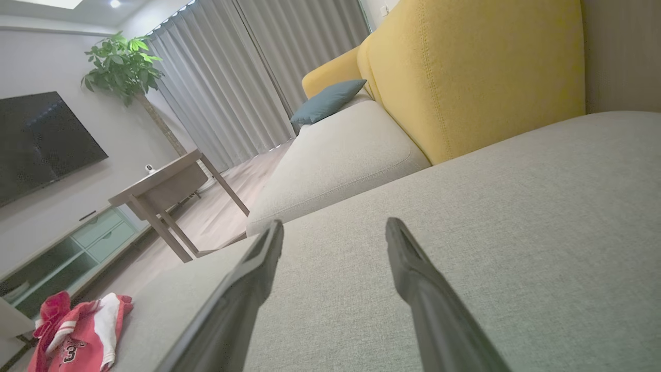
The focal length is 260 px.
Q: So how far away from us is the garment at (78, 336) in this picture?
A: 40.6 cm.
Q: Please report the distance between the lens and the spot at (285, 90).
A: 362.6 cm.
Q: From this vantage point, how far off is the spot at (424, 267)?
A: 8.0 cm.
